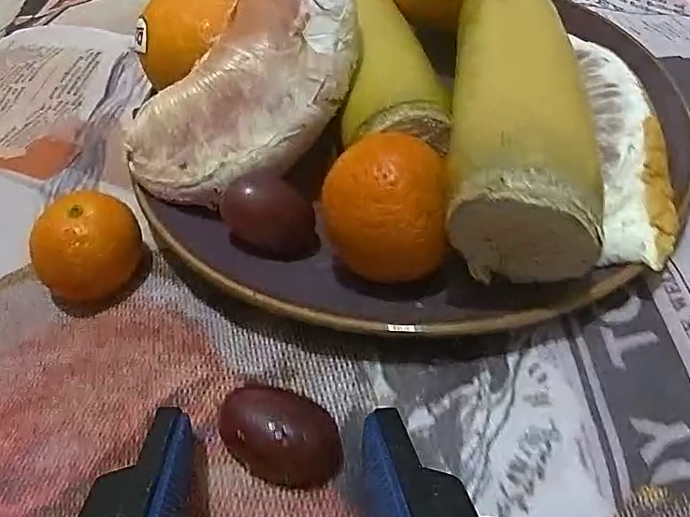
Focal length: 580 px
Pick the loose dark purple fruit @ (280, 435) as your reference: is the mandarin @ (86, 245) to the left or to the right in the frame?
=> Left
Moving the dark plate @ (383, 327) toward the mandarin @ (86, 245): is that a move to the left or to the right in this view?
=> Left
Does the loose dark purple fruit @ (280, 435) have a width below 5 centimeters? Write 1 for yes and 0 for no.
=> 1
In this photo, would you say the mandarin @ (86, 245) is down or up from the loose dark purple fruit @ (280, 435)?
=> Up
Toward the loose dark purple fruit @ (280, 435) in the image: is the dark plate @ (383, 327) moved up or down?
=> Down
